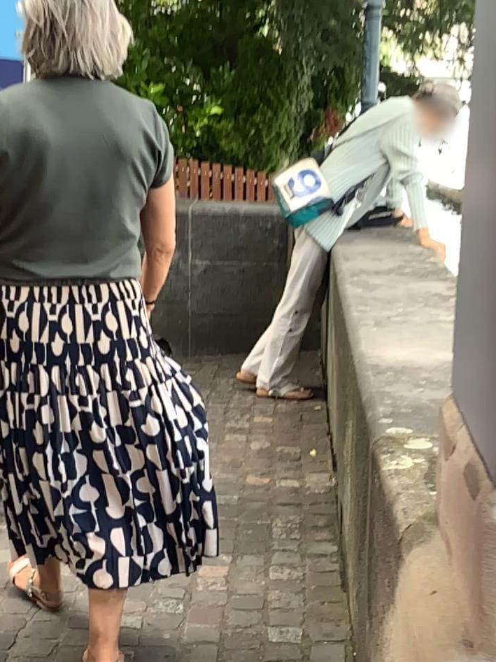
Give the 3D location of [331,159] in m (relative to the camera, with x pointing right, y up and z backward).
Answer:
(0.36, 0.75, -4.94)

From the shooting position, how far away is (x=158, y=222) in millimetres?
2668

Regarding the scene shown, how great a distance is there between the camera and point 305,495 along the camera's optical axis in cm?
397

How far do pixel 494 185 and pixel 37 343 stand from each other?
1.22 meters

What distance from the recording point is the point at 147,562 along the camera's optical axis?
258 cm

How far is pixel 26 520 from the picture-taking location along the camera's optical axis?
2.58 metres

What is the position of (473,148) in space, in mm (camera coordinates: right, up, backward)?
(321, 260, -1618)

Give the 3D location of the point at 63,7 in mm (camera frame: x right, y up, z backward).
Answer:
(-390, 685, -2378)

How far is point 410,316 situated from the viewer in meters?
3.46

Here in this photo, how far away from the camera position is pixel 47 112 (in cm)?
237

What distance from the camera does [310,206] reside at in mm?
4912

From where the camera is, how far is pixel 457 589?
1.45 metres

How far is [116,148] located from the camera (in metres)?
2.46
